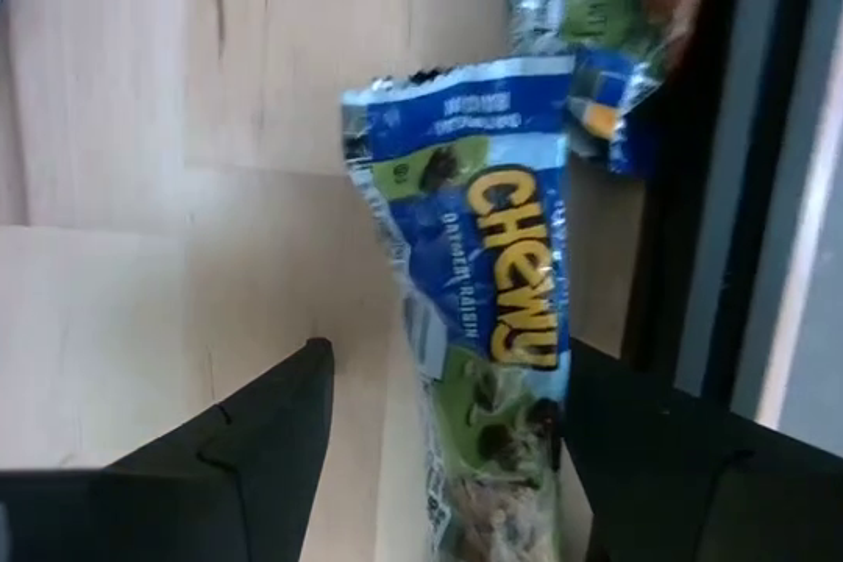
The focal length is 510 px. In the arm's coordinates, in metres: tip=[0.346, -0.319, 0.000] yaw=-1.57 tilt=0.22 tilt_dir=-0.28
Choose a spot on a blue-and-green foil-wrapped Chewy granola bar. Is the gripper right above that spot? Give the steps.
Blue-and-green foil-wrapped Chewy granola bar: at (490, 328)
Where the gripper would land: (455, 364)
Gap right in the picture: about 0.002 m
Gap up in the picture: about 0.014 m
Picture right, in the arm's axes = (cos(yaw), sin(yaw)) = (cos(-1.57), sin(-1.57)) = (0.001, -1.000)
Picture up, in the arm's axes = (-sin(yaw), cos(yaw)) = (1.000, 0.001)
Move = gap right * picture right + gap up * picture up = 0.002 * (0.001, -1.000) + 0.014 * (1.000, 0.001) = (0.014, -0.002) m
Target = tip + move = (0.346, -0.319) + (0.014, -0.002) = (0.360, -0.321) m
Distance to move = sqrt(0.014^2 + (-0.002)^2) = 0.014 m
Lined up (within 0.02 m)? 0.014 < 0.02, so yes
